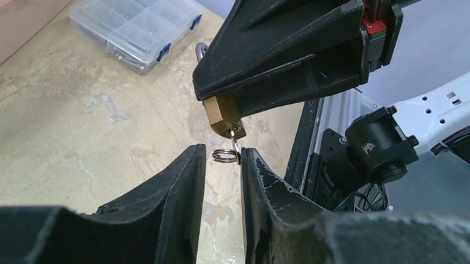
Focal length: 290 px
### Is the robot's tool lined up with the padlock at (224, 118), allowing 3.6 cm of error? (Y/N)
Y.

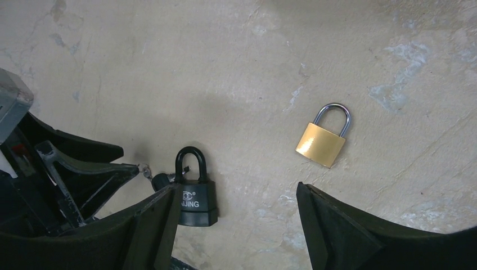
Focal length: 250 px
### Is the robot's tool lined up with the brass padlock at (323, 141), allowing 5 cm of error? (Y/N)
N.

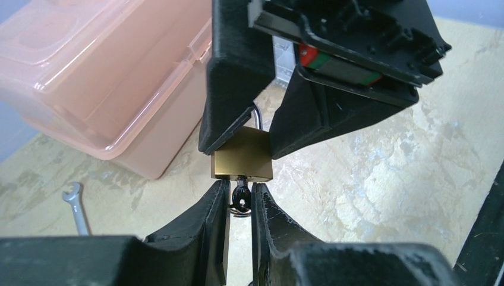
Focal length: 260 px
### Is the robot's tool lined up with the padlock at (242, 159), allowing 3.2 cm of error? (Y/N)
Y.

